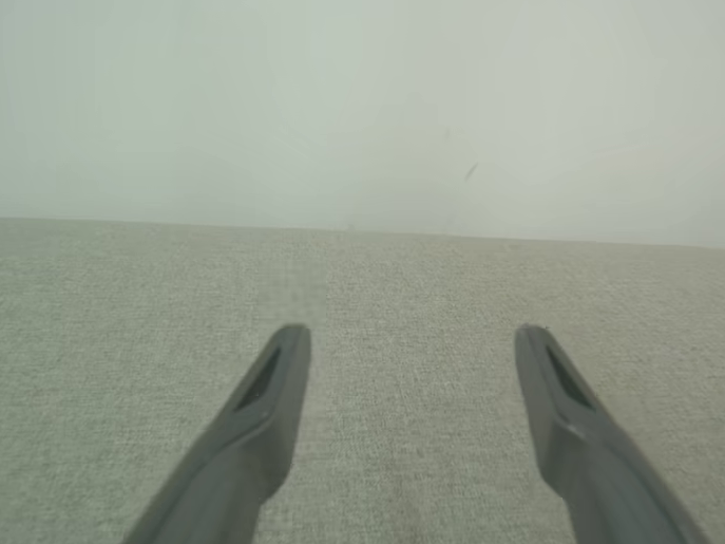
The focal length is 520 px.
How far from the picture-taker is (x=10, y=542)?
5.49 inches

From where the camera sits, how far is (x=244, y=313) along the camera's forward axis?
0.247m

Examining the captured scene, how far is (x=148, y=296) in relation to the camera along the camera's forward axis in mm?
255

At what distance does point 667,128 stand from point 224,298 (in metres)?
0.527

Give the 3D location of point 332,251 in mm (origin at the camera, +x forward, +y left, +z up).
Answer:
(325, 18, 12)

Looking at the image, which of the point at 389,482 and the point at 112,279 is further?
the point at 112,279

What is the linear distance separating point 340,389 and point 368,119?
0.361 meters

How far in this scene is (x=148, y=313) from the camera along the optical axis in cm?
24.1

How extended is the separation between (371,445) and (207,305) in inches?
4.47

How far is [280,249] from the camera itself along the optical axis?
0.323m

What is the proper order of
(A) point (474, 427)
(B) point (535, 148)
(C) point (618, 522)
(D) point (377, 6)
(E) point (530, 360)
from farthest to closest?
(B) point (535, 148), (D) point (377, 6), (A) point (474, 427), (E) point (530, 360), (C) point (618, 522)

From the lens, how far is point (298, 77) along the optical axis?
483 mm

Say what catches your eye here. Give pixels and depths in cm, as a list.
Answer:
- pale wall [395, 71]: 49.3 cm

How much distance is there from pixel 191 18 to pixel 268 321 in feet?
1.074

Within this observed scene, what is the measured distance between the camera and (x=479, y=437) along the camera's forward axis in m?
0.188

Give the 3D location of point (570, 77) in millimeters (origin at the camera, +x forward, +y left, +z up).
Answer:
(516, -207, 193)

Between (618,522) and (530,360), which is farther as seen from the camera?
(530,360)

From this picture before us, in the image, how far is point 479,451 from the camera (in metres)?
0.182
